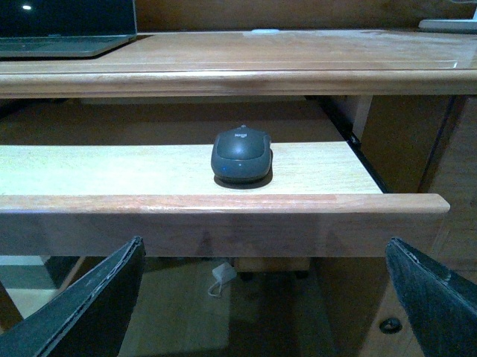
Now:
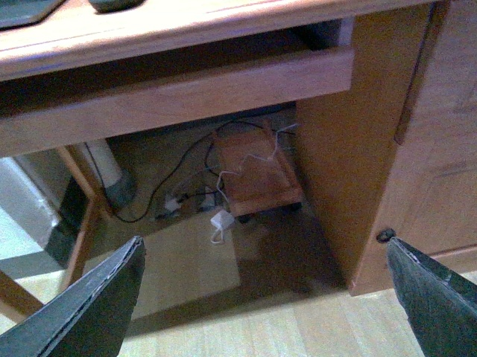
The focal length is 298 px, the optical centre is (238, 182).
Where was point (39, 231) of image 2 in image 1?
hidden
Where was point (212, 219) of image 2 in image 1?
[213, 270]
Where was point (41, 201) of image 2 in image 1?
hidden
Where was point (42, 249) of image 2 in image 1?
[42, 263]
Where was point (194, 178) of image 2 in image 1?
hidden
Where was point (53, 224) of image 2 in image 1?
hidden
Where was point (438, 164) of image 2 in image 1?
[452, 256]
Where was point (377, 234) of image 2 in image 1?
[381, 322]
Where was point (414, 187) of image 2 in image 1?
hidden
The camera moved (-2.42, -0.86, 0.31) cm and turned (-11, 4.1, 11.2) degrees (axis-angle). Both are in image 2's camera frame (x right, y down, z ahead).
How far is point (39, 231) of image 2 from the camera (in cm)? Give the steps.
Same point in image 1: hidden, so can't triangulate
Depth by eye: about 91.9 cm
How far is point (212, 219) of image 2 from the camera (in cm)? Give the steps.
Same point in image 1: (213, 270)
Lens distortion: small
With the camera's turn undone = (213, 270) rotated by (11, -4.1, -11.2) degrees = (204, 216)
Shift in x = 204 - 212 = -8 px, too small to triangulate
Depth by eye: about 109.6 cm
